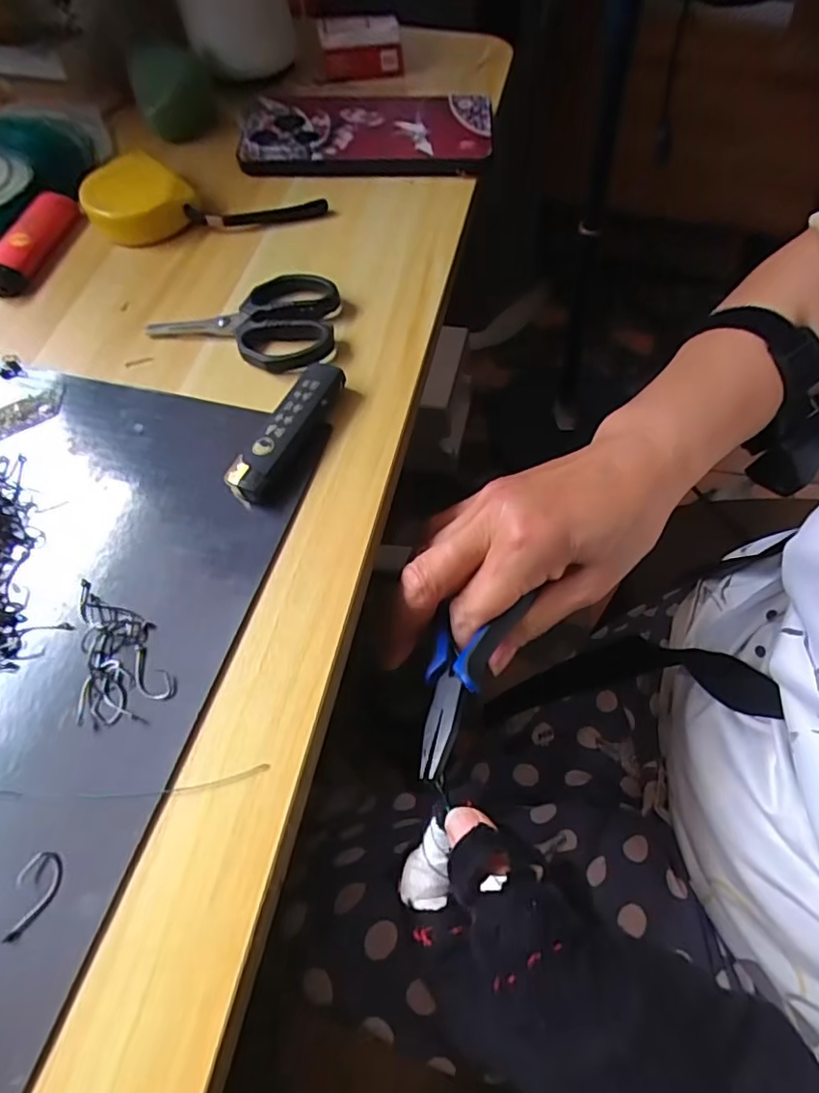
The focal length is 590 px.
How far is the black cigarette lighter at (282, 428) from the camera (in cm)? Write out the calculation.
Edge pixels: (340, 368), (240, 499)
Actual size ≈ 7.7 cm
Size in pixels = √((340 − 240)² + (499 − 368)²) = 165 px
Distance = focal length × actual size / size in pixels = 590 × 7.7 / 165 = 27.5 cm
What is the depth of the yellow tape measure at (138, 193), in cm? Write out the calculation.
Edge pixels: (102, 165), (174, 237)
Actual size ≈ 6.0 cm
Size in pixels = √((174 − 102)² + (237 − 165)²) = 102 px
Distance = focal length × actual size / size in pixels = 590 × 6.0 / 102 = 34.7 cm
